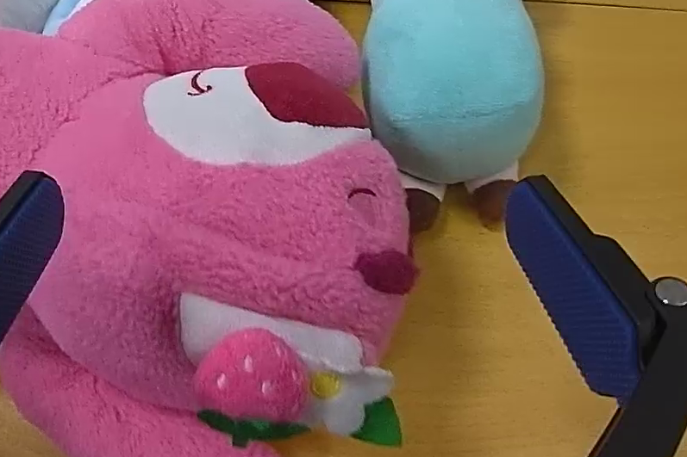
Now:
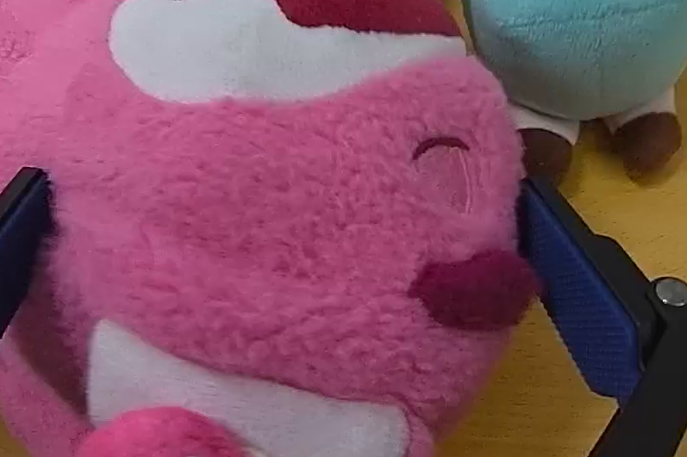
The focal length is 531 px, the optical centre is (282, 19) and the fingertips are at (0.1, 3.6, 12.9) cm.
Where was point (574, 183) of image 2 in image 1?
[441, 226]
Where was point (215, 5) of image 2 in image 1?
[220, 101]
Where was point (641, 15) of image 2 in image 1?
[490, 117]
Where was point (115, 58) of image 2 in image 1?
[156, 131]
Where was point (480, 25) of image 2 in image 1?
[377, 116]
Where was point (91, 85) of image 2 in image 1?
[143, 146]
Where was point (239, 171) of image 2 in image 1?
[259, 204]
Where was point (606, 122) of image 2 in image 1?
[465, 185]
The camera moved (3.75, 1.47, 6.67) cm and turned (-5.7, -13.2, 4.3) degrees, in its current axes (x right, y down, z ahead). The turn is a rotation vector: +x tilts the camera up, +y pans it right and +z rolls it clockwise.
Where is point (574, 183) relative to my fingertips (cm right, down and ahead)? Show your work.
In image 1: (441, 226)
Lens distortion: too large to triangulate
Depth by eye: about 16.6 cm
Right of the camera: about 10.6 cm
Down from the camera: about 6.0 cm
From the fingertips = (right, down, depth) - fingertips = (10.6, 6.0, 16.6) - (0.1, 3.6, 12.9) = (10.5, 2.4, 3.7) cm
Would the fingertips close on that exact spot? no
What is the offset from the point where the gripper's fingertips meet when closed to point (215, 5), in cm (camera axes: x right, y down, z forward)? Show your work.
In image 1: (220, 101)
Lens distortion: small
With the camera's turn undone = (220, 101) rotated by (5.7, 13.2, -4.3) degrees = (347, 47)
Parallax in x = 347 - 215 = 132 px
Pixels from centre = 347 - 282 = 65 px
Depth = (focal length * move right - pixels from centre * move ahead) / parallax = (531 * 3.75 - 65 * 6.67) / 132 = (1991.25 - 433.55) / 132 = 1557.7 / 132 = 11.8 cm
Right of the camera = (x - centre x) * depth / focal length = (215 - 282) * 11.8 / 531 = -1.5 cm
Down from the camera = (y - centre y) * depth / focal length = (5 - 19) * 11.8 / 531 = -0.3 cm
From the fingertips = (right, down, depth) - fingertips = (-1.5, -0.3, 11.8) - (0.1, 3.6, 12.9) = (-1.6, -3.9, -1.1) cm
Would the fingertips close on that exact spot? no
